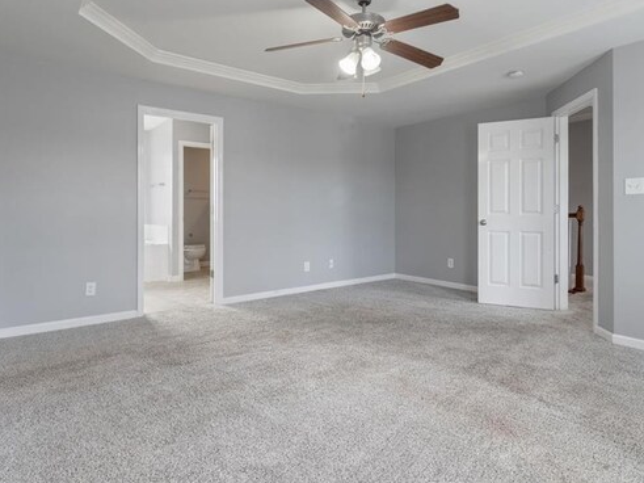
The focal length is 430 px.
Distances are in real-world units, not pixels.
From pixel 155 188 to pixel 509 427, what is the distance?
6.58 m

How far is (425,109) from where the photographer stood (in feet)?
17.9

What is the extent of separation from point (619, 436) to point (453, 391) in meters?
0.77

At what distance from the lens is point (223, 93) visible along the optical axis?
4.75m

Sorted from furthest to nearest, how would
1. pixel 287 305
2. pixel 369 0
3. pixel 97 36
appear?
pixel 287 305, pixel 97 36, pixel 369 0

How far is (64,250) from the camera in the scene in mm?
3803

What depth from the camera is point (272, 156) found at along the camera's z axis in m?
5.24

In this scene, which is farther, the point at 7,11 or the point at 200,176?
the point at 200,176

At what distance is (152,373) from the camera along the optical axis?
104 inches

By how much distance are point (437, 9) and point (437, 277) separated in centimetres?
421

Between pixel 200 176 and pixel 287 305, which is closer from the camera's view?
pixel 287 305

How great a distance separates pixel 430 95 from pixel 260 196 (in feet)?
7.48

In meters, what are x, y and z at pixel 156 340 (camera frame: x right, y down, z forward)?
(-1.30, 0.78, 3.37)

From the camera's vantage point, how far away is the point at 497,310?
4.42m

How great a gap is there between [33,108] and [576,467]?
4445 millimetres

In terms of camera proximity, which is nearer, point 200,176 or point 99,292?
point 99,292

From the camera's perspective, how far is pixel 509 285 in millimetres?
4697

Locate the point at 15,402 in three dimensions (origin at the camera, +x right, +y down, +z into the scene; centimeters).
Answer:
(-160, 84, 224)

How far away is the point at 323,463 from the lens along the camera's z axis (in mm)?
1636

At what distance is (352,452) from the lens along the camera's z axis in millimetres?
1721

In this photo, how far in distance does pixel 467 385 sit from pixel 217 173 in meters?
3.48

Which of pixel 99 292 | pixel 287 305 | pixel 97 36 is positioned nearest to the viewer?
pixel 97 36

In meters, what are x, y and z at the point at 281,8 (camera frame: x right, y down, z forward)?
(-0.28, -1.61, 2.99)
